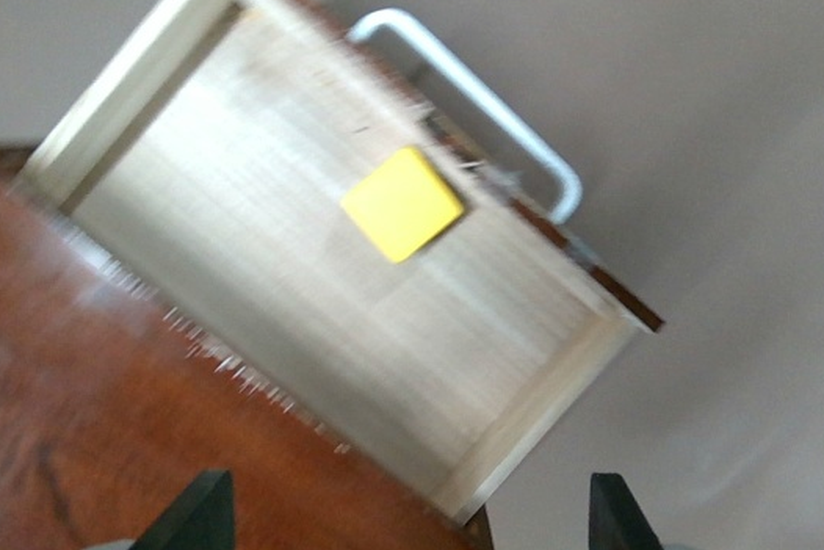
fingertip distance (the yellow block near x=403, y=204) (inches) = 8.9
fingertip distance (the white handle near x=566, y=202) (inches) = 11.6
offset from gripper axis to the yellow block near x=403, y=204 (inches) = left by 0.8, up by 3.0
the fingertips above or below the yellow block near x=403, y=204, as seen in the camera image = below
